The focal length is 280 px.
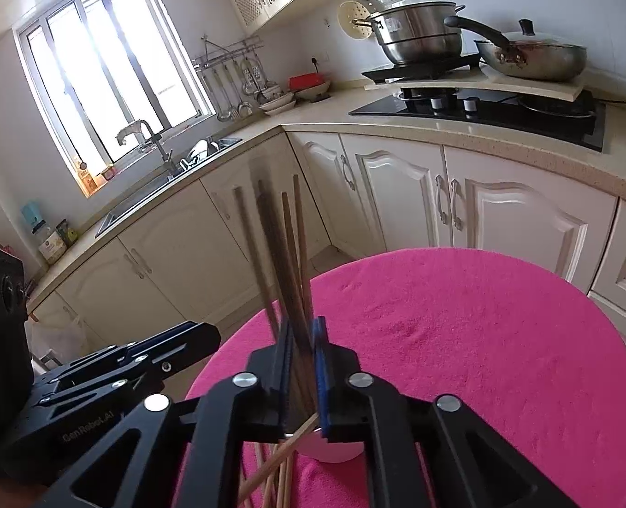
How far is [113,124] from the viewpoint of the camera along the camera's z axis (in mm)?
1253

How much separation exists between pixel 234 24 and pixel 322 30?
0.547 m

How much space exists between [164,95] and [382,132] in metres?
1.425

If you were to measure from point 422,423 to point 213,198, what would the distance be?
1.181m

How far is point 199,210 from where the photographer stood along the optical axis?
43.59 inches

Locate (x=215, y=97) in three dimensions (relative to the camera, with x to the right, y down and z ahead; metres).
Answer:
(-0.571, -0.925, 1.424)

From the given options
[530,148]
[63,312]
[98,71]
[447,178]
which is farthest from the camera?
[98,71]

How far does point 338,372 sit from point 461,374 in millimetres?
232

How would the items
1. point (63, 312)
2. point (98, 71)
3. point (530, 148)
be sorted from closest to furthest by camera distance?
point (530, 148) → point (63, 312) → point (98, 71)

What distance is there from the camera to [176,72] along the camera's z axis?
1.327 meters

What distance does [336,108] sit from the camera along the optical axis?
100.8 centimetres

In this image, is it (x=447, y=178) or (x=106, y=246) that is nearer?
(x=447, y=178)

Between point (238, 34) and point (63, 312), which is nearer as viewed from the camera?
point (63, 312)

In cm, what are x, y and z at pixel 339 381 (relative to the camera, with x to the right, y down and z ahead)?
(0.8, 3.8, 7.8)

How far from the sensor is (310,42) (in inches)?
54.73

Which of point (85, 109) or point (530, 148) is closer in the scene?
point (530, 148)

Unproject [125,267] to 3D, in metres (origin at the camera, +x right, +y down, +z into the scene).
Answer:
(-0.796, 0.060, 1.016)

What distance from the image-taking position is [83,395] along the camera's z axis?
76 millimetres

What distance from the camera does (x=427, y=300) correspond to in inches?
13.03

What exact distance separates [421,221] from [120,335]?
4.499 feet

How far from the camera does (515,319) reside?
0.258m

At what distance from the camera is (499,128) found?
1.452ft

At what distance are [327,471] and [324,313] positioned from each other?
20.7 cm
